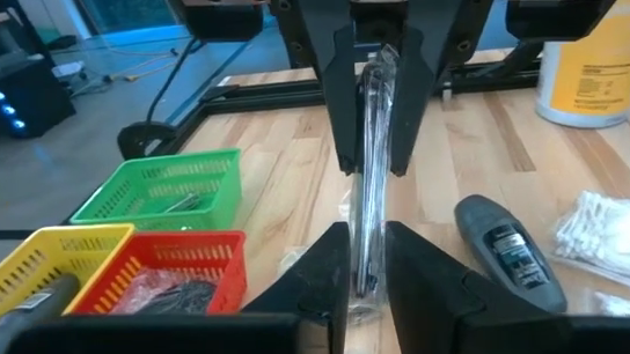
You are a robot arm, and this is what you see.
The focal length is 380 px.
[request] From the camera, how far is point [9, 174] in metres? Leave out the unit.
[reply] 2.678
[request] What is the depth value of point [403, 290] in metres? Leave out the unit.
[reply] 0.084
[request] checking depth order, point [588, 108] or point [130, 155] nearer the camera?
[reply] point [588, 108]
[request] For this image, determine the depth of point [452, 272]. (Unit: metres) Leave out the unit.
[reply] 0.072
[request] Between point [104, 174] and point [273, 157], which is nearer the lens?
[reply] point [273, 157]
[request] Please give distance of point [9, 174] from point [588, 108]. (Unit: metres) Leave out the unit.
[reply] 3.305
